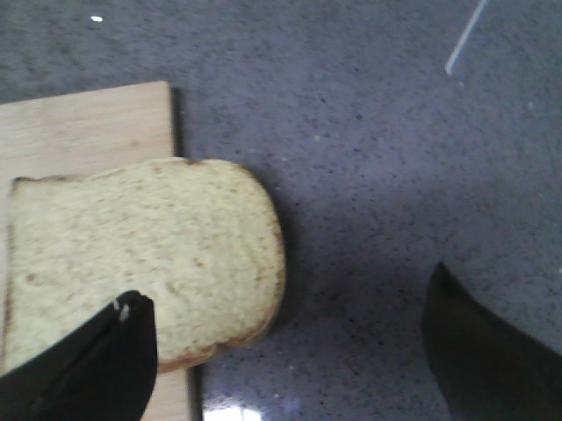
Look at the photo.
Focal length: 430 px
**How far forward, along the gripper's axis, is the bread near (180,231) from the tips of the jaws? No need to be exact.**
5 inches

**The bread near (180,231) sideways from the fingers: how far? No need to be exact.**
2 inches to the left

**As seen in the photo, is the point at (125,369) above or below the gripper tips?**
below

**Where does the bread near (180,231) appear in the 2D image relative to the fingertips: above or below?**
above

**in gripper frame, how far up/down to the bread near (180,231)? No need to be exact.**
1 inch down

